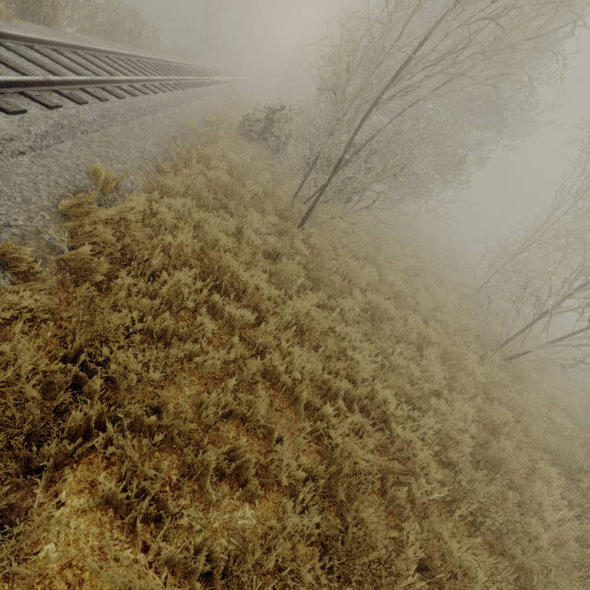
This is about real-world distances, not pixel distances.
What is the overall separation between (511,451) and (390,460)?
8.82 feet

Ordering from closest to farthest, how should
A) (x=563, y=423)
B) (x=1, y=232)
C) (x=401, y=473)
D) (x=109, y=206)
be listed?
(x=1, y=232), (x=401, y=473), (x=109, y=206), (x=563, y=423)

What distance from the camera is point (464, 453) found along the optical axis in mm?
4871

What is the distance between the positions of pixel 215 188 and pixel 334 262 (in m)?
3.73

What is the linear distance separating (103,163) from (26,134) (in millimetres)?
997

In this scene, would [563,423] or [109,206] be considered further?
[563,423]

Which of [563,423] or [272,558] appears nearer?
[272,558]

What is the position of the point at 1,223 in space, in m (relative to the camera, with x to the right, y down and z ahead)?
(-3.05, -0.74, 3.07)

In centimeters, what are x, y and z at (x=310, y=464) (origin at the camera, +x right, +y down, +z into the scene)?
(17, 191, 334)

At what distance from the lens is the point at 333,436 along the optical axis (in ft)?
10.7

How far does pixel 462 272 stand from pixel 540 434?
11605mm

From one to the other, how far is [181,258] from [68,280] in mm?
1511

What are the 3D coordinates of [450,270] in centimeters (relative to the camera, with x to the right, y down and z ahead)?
(859, -135, 1631)

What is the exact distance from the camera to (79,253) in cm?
346

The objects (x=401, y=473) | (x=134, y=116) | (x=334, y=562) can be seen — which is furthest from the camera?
(x=134, y=116)

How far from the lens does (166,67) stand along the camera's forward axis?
48.9 ft

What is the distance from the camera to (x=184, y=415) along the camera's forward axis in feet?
9.87

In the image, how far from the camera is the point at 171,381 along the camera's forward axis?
10.9 ft

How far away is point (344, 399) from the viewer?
459 cm

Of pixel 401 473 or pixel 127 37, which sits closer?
pixel 401 473

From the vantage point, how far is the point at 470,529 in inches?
160

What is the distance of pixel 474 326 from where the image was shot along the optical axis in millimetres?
9758
